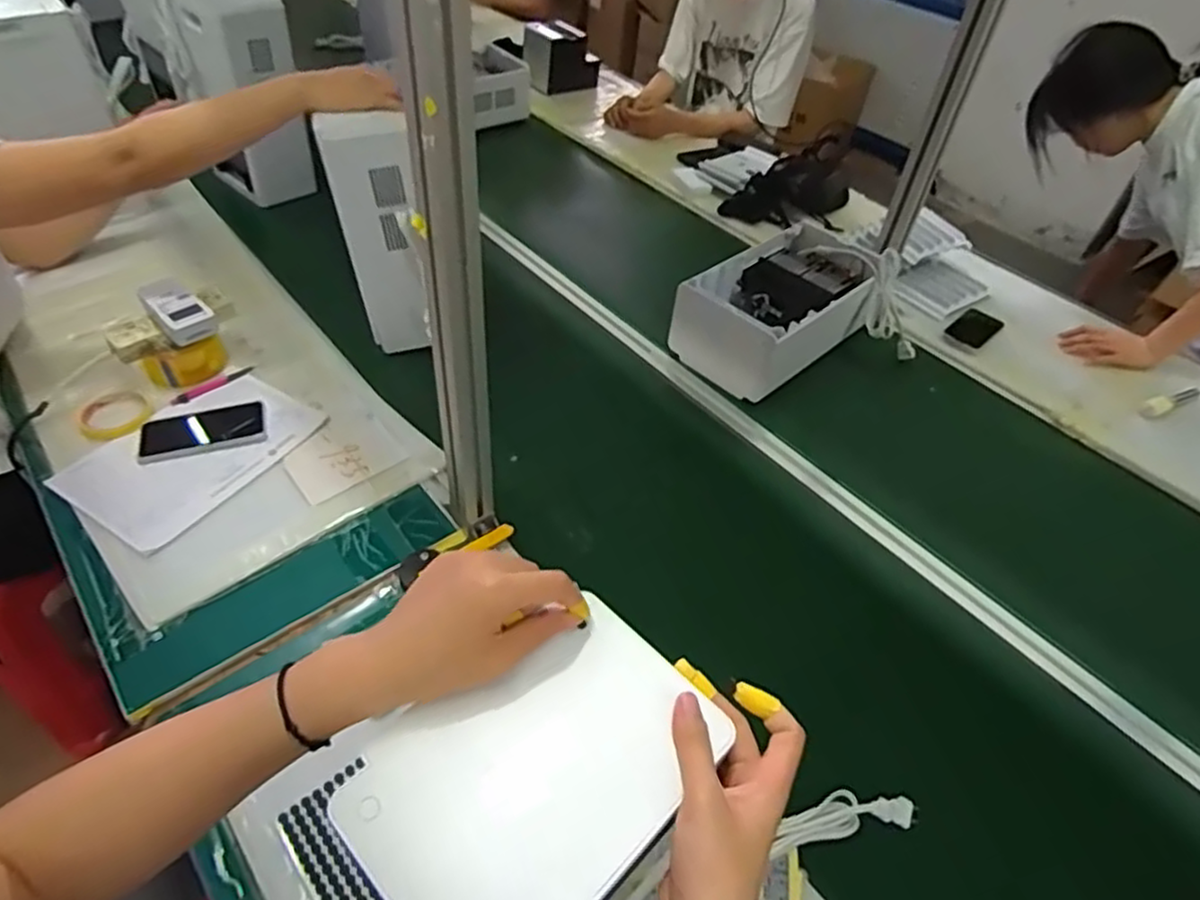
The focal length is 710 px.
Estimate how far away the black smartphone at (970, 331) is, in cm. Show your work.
Opposite edges: (944, 332), (1003, 324)
Physical span across the view ~ 11.1 cm
Apparent span = sqrt((1003 - 944)**2 + (332 - 324)**2) = 60 px
Distance = focal length * physical span / apparent span = 710 * 11.1 / 60 = 131.3 cm
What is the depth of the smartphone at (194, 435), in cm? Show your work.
Opposite edges: (139, 444), (264, 420)
Physical span across the view ~ 18.1 cm
Apparent span = sqrt((264 - 139)**2 + (444 - 420)**2) = 127 px
Distance = focal length * physical span / apparent span = 710 * 18.1 / 127 = 101.2 cm
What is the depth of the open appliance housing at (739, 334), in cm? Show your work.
Opposite edges: (680, 361), (843, 241)
Physical span across the view ~ 34.5 cm
Apparent span = sqrt((843 - 680)**2 + (361 - 241)**2) = 202 px
Distance = focal length * physical span / apparent span = 710 * 34.5 / 202 = 121.3 cm
